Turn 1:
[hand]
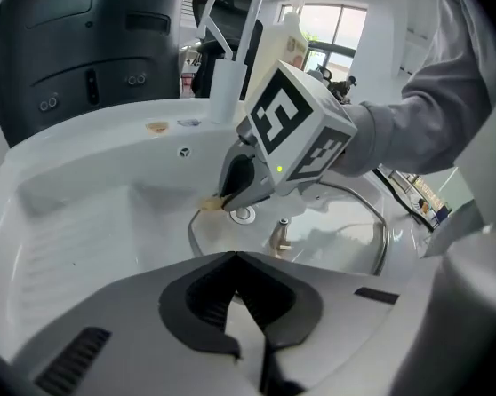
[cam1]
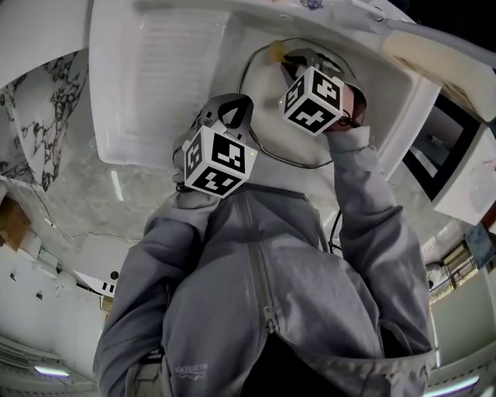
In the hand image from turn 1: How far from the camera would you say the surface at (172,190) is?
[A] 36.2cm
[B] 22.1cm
B
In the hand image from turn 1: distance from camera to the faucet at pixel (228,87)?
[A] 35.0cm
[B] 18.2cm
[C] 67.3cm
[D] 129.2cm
B
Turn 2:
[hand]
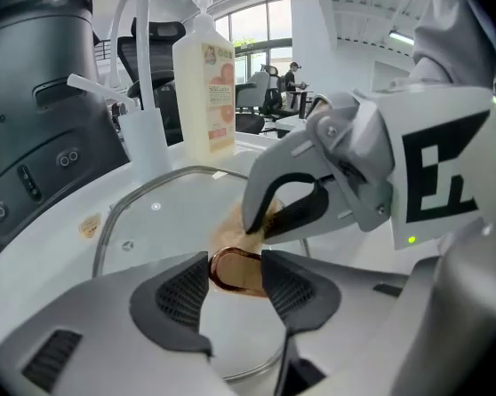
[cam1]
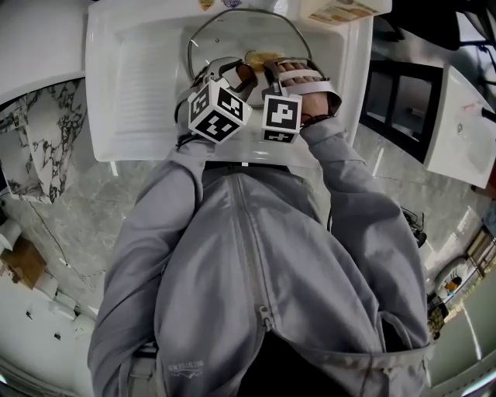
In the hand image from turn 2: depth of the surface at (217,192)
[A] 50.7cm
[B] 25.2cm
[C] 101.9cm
B
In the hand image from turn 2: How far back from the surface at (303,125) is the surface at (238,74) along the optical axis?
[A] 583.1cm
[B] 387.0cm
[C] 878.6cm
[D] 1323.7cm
B
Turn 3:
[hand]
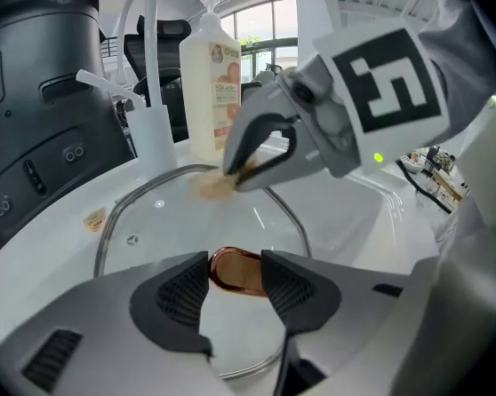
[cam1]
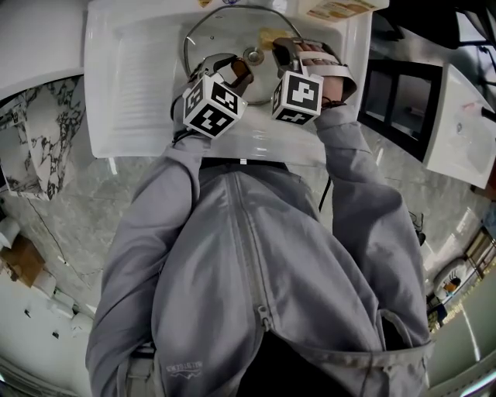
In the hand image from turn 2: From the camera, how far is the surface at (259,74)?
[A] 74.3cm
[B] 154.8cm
A
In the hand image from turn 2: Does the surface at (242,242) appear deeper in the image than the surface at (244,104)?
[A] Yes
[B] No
B
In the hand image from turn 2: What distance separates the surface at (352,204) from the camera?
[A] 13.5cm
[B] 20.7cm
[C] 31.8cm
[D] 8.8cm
D
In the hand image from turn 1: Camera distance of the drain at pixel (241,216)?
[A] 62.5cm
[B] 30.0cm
B
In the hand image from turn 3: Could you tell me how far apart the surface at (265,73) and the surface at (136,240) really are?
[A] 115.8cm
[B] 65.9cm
A
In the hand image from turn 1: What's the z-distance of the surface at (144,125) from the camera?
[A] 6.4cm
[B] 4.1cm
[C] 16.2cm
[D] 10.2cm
C
